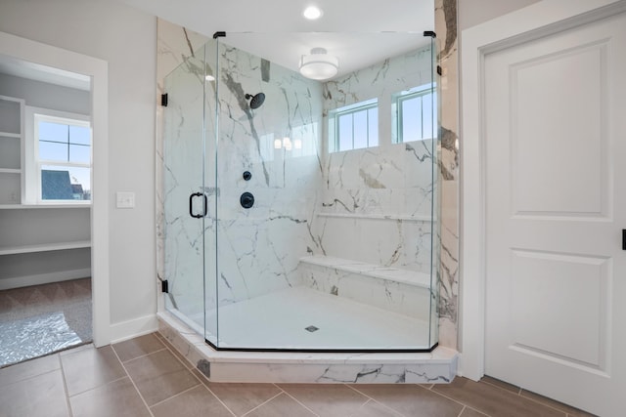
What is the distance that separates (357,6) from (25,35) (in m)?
2.20

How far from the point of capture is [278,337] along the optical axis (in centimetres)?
201

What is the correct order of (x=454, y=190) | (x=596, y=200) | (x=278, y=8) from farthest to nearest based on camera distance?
(x=278, y=8)
(x=454, y=190)
(x=596, y=200)

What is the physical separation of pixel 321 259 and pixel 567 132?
7.59 feet

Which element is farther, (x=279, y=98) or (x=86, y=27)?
(x=279, y=98)

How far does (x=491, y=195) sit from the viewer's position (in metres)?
1.73

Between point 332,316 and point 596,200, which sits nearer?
point 596,200

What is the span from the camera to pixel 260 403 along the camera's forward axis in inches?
60.1

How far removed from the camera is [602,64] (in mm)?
1405

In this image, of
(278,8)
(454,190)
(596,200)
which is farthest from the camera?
(278,8)

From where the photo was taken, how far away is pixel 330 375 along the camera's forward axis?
168 cm

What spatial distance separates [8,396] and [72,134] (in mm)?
3501

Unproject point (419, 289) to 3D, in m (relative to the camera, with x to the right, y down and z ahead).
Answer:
(0.85, 0.65, 2.38)

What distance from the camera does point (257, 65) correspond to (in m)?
2.97

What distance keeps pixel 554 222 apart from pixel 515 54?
36.9 inches

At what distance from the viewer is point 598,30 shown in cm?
141

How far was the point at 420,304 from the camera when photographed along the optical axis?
2.37 m

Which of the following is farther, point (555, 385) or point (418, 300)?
point (418, 300)

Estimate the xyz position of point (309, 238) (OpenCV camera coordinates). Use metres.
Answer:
(-0.04, 0.35, 3.41)

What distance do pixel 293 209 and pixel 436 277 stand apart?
1.78 metres

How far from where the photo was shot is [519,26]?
1.54 m

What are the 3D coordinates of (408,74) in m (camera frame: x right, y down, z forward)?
(0.92, -1.30, 2.87)

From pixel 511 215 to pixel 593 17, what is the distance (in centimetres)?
100
